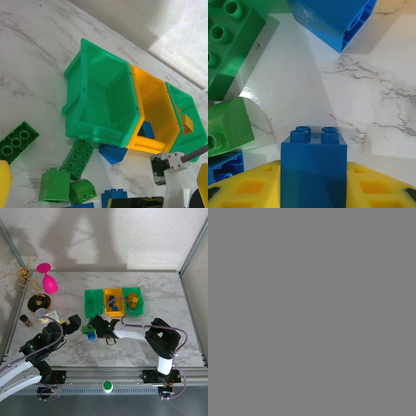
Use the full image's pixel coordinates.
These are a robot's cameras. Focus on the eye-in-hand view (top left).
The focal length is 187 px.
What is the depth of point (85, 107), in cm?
37.9
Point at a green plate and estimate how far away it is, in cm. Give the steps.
Location: (14, 146)
Endpoints: (5, 136), (21, 152)
Span in the image = sqrt((21 - 5)^2 + (152 - 136)^2) = 23 px
Actual span ≈ 3.1 cm
Depth = focal length * actual span / span in the image = 187 * 3.1 / 23 = 25.2 cm
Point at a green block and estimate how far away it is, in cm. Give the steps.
Location: (55, 185)
Endpoints: (53, 202), (56, 168)
Span in the image = sqrt((56 - 53)^2 + (202 - 168)^2) = 34 px
Actual span ≈ 4.4 cm
Depth = focal length * actual span / span in the image = 187 * 4.4 / 34 = 24.2 cm
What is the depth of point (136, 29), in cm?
62.0
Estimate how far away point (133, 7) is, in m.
0.557
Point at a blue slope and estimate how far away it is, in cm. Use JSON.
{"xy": [112, 153], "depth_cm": 34.0}
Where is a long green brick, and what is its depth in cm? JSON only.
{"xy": [76, 159], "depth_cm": 29.7}
